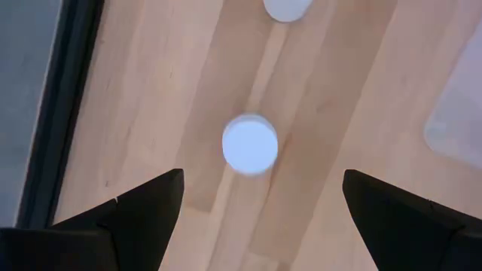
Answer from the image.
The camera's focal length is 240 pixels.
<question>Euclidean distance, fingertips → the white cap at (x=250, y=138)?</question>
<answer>53 millimeters</answer>
